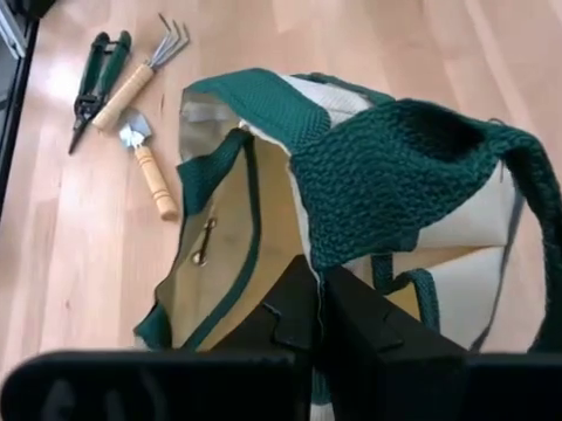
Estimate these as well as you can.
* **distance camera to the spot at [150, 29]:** 48.1 cm
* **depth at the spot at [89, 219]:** 40.3 cm
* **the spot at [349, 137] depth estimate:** 9.7 cm
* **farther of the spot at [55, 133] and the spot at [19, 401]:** the spot at [55, 133]
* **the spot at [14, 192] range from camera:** 46.0 cm
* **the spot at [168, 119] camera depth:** 41.5 cm
